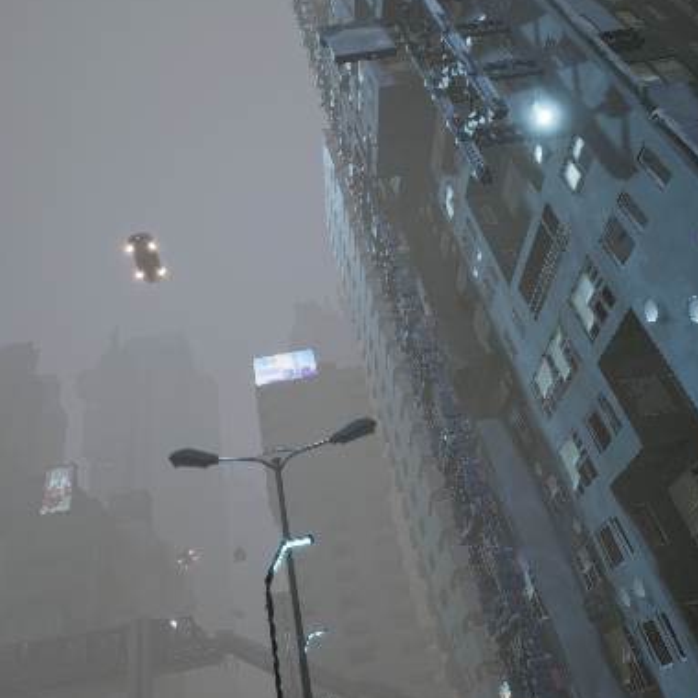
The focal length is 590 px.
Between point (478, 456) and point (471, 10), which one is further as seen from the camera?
point (478, 456)

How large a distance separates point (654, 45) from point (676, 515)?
47.7 ft

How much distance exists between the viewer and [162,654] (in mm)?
57961

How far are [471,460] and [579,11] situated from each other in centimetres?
1866

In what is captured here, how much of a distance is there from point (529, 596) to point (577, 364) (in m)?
10.8

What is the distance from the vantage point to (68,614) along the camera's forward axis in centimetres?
7056

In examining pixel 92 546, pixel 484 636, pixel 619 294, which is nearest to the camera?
pixel 619 294

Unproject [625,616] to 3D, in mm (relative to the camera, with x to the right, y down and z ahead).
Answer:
(9362, 9014, 21537)

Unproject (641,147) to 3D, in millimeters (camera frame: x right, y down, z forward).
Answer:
(7644, -5348, 15696)

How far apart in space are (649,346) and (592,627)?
11.5m

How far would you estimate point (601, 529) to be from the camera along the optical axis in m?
22.2

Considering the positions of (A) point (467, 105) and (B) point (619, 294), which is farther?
(A) point (467, 105)

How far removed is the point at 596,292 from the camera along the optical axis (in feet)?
64.0

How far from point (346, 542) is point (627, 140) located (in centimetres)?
6857

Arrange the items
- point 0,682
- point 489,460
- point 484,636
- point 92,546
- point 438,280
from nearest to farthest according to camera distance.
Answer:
1. point 489,460
2. point 438,280
3. point 484,636
4. point 0,682
5. point 92,546

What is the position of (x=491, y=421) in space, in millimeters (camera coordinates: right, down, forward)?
(6712, 3326, 28969)

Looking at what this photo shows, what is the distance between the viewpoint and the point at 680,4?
20773 mm

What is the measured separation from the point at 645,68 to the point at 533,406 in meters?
13.7

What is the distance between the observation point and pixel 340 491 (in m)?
81.1

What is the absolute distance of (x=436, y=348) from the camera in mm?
31879

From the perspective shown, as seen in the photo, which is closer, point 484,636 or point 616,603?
point 616,603

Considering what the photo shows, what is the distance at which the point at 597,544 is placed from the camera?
22489 mm

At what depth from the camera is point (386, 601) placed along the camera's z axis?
73.5 m
